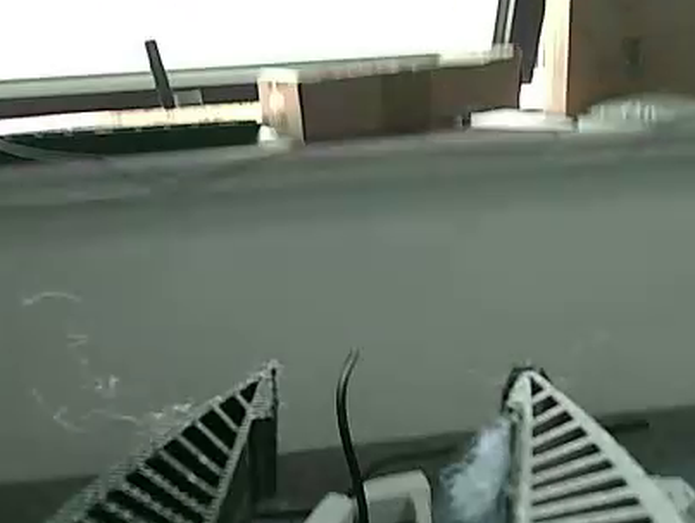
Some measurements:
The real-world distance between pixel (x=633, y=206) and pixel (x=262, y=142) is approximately 11.8 in.
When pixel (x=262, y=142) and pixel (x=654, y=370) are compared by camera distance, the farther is pixel (x=654, y=370).
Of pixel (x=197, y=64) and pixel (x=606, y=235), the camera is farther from pixel (x=197, y=64).
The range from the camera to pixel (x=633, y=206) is 24.9 in.
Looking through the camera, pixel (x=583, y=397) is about 26.9 in away.
